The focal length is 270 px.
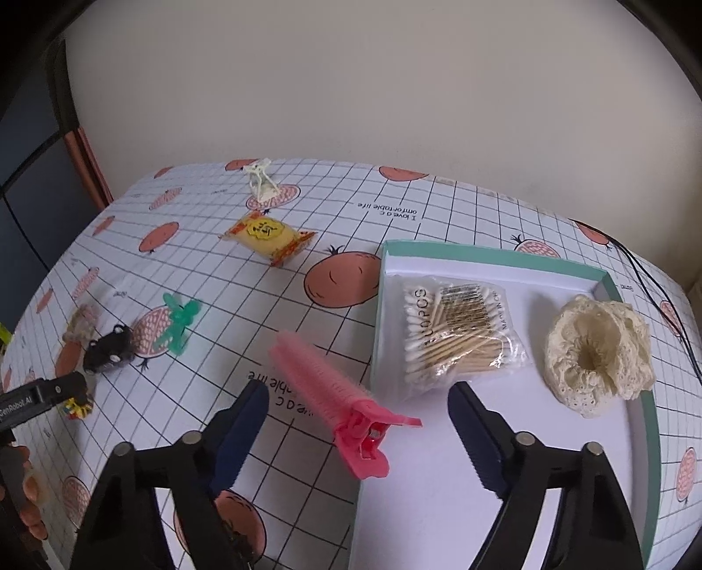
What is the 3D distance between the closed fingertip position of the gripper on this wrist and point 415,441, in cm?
5.6

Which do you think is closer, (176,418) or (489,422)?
(489,422)

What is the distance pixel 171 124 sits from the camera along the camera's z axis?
1.508 feet

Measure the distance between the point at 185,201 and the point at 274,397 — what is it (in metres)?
0.37

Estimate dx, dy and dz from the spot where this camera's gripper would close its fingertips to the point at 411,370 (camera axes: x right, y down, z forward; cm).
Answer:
(3.1, -0.2, 2.1)

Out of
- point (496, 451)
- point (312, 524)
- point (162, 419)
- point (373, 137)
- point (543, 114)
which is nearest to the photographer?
point (496, 451)

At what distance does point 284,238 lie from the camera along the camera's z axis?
22.5 centimetres

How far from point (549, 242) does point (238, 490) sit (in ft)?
1.24

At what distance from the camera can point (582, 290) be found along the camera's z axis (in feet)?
0.65

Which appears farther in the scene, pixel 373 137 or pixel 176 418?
pixel 373 137

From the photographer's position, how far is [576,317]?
0.485 feet

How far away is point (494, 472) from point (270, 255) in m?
0.21

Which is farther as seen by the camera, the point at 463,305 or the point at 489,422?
the point at 463,305

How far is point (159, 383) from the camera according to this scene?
6.80 inches

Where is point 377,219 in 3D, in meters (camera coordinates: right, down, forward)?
(0.022, -0.095, 0.274)

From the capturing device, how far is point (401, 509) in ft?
0.39

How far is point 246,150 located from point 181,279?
37.4cm

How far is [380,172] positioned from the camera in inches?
13.32

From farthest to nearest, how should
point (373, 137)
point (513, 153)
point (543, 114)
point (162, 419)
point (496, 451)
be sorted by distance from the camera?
point (373, 137), point (513, 153), point (543, 114), point (162, 419), point (496, 451)

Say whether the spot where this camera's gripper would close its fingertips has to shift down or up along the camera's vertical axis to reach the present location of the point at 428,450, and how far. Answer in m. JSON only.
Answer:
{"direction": "down", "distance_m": 0.047}

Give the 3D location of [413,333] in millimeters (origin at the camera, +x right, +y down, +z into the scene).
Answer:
(34, 14, 160)

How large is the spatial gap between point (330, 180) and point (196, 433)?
1.123ft

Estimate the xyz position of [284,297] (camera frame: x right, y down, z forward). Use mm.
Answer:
(-58, -10, 217)

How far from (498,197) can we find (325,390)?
1.064ft

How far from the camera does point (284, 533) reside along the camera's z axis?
4.47 inches

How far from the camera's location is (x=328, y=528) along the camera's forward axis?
116 mm

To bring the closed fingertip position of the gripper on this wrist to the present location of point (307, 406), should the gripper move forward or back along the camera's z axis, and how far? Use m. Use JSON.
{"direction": "forward", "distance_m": 0.034}
